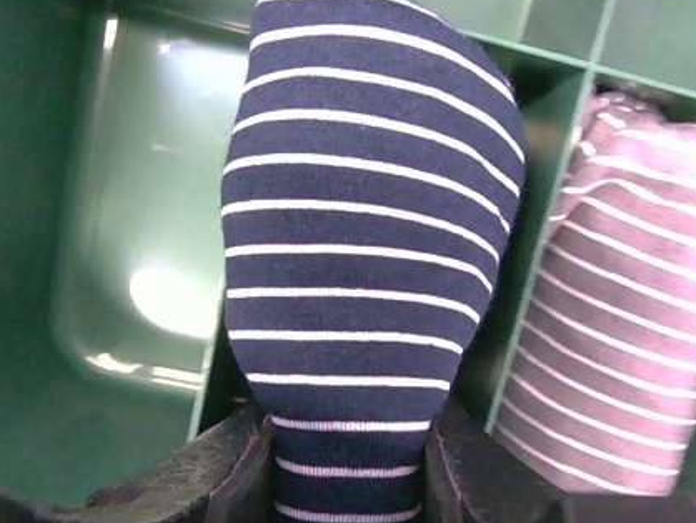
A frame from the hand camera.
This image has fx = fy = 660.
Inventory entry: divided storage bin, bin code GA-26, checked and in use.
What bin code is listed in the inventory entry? The listed bin code is GA-26.
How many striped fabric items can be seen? Two
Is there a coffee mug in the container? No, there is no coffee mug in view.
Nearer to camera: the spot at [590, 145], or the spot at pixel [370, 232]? spot at pixel [370, 232]
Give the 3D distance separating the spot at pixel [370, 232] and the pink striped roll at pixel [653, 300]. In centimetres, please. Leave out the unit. 7.5
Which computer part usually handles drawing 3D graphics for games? The graphics card (GPU)
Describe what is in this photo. A dark gripper at the bottom edge is holding a navy fabric item with white stripes above a green divided container. Another fabric item, pink with white stripes, sits in a compartment on the right. The compartment on the left looks empty and has bright reflections on its shiny surface.
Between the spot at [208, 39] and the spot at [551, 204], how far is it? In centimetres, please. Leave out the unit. 10.8
